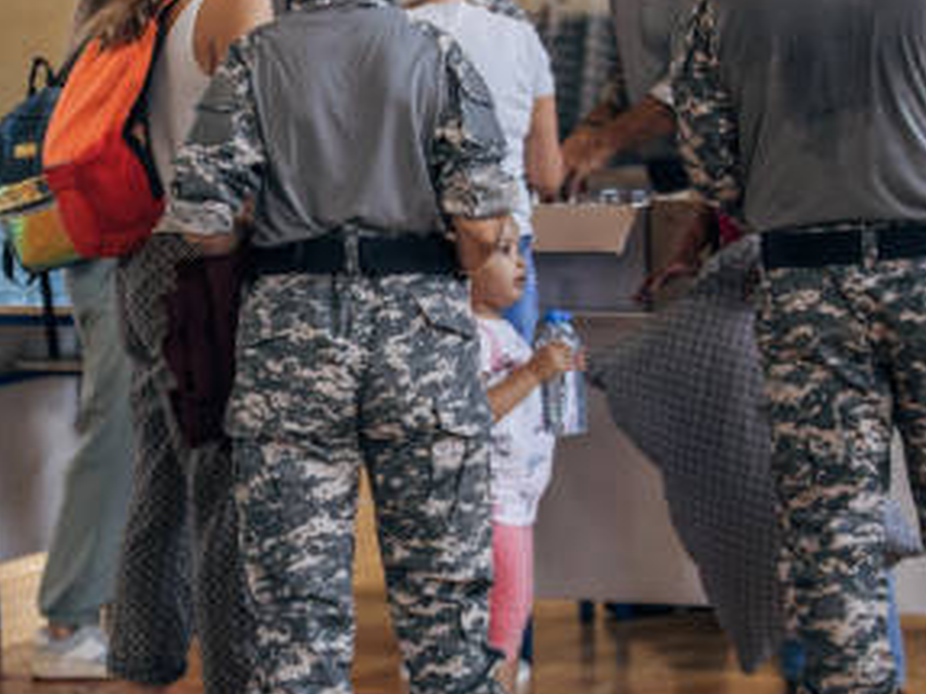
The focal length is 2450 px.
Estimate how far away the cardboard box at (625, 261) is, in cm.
502.7
